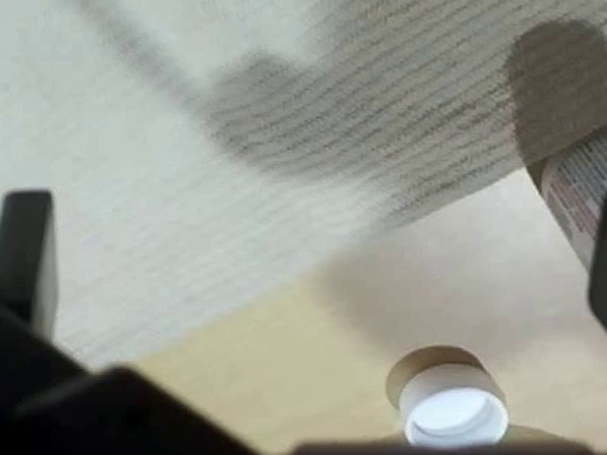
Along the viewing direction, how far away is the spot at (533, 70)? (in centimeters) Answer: The depth is 37.9 centimeters.
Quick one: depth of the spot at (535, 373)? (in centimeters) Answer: About 47.6 centimeters.
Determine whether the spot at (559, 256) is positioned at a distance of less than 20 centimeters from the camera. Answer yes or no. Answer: No
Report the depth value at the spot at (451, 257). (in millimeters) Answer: The spot at (451, 257) sits about 432 millimeters away.
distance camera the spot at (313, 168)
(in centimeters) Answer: About 39.4 centimeters.
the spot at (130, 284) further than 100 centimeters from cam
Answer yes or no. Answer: No
